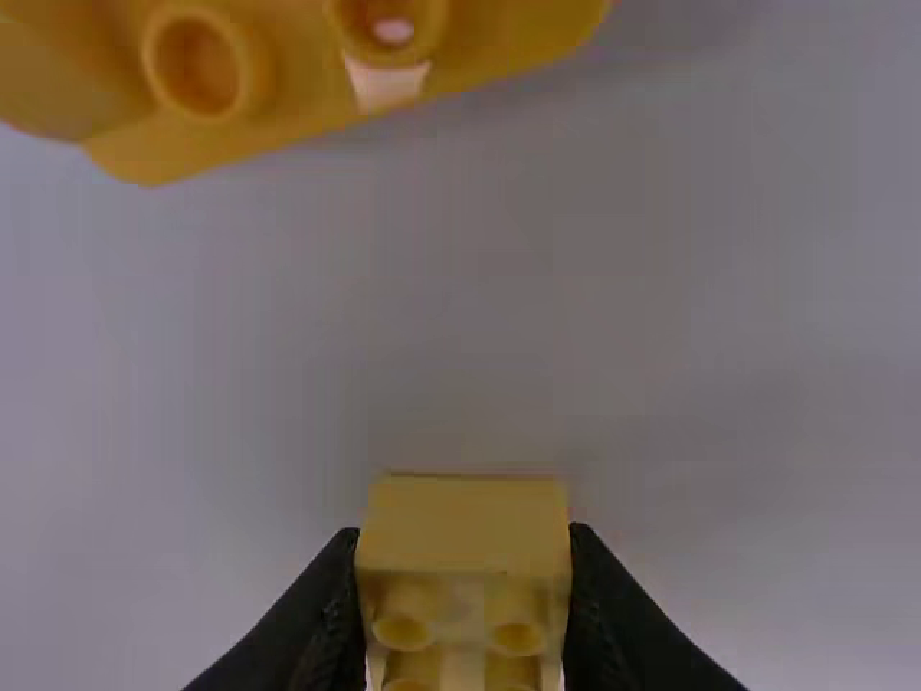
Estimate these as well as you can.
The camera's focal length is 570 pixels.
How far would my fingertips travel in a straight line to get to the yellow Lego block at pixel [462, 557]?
18 millimetres
